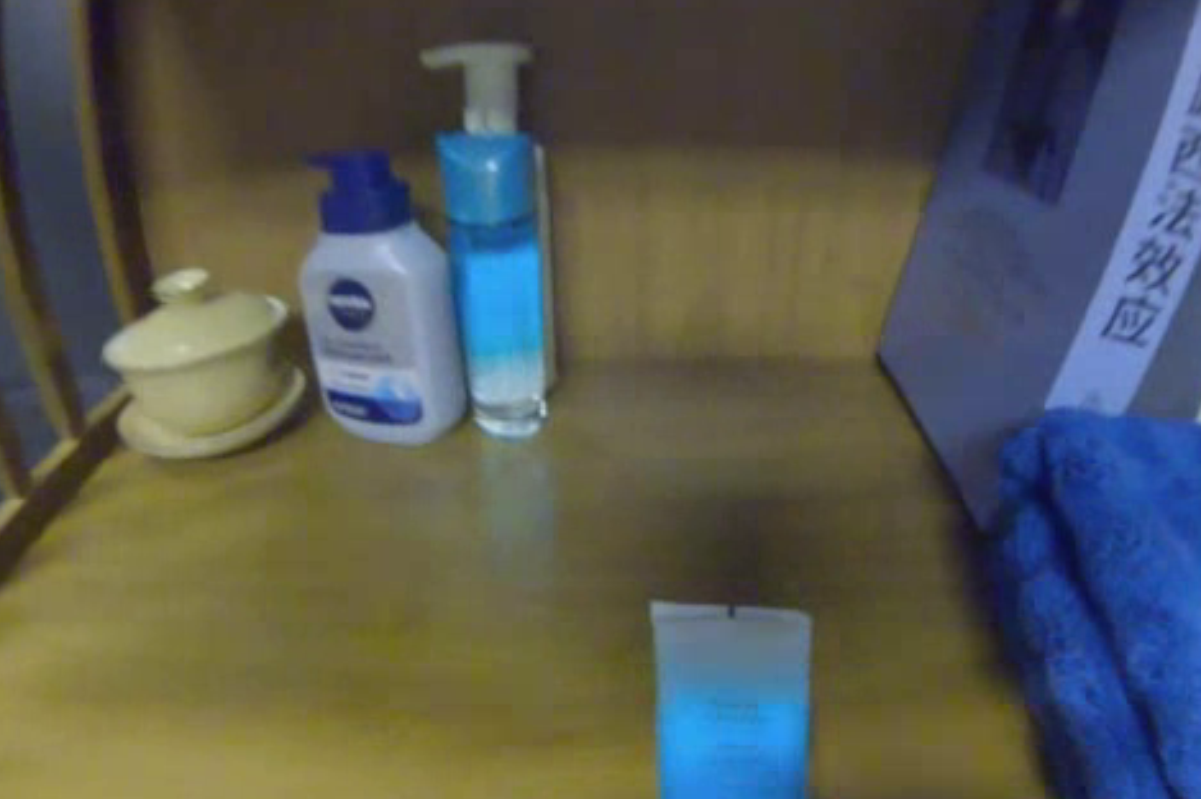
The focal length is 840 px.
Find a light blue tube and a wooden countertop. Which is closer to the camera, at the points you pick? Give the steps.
Light blue tube: at (731, 761), depth ≈ 18.6 cm
Wooden countertop: at (267, 656), depth ≈ 23.6 cm
Depths: 18.6 < 23.6
Closer to the camera: light blue tube
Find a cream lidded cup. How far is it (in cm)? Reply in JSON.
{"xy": [203, 357], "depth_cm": 29.0}
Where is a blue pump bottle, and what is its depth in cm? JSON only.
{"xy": [498, 249], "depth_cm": 30.0}
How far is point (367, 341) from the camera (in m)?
0.309
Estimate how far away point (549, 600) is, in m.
0.268
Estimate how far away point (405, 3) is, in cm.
28.6
